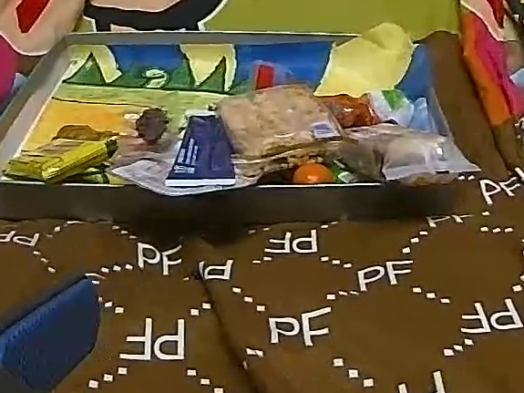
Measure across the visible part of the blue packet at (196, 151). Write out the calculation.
Physical span: about 4.1 cm
Endpoints: (177, 151), (233, 151)
Apparent span = 233 - 177 = 56 px
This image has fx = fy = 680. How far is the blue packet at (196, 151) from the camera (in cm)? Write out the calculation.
Distance from the camera = focal length * physical span / apparent span = 680 * 4.1 / 56 = 49.8 cm
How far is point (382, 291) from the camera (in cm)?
36.2
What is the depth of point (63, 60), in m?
0.65
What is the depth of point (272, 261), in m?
0.41
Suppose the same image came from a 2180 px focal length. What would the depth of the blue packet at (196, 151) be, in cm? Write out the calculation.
Distance from the camera = focal length * physical span / apparent span = 2180 * 4.1 / 56 = 159.6 cm
